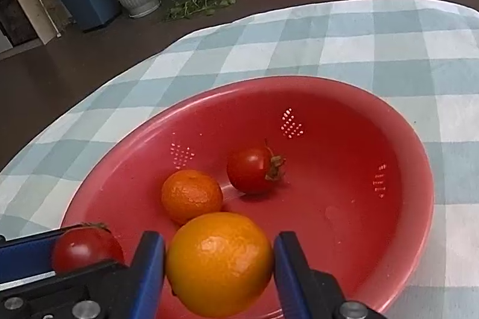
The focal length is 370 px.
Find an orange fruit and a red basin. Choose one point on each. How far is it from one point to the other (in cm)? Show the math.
Orange fruit: pixel (217, 258), depth ~ 11.0 cm
Red basin: pixel (355, 193), depth ~ 20.5 cm
Offset across the image ~ 8.0 cm
Depth offset = 20.5 - 11.0 = 9.5 cm
Distance = sqrt(offset across the image**2 + depth offset**2) = sqrt(8.0**2 + 9.5**2) = 12.4 cm
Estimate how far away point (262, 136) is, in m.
0.253
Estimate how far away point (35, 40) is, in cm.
288.8
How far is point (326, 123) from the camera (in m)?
0.222
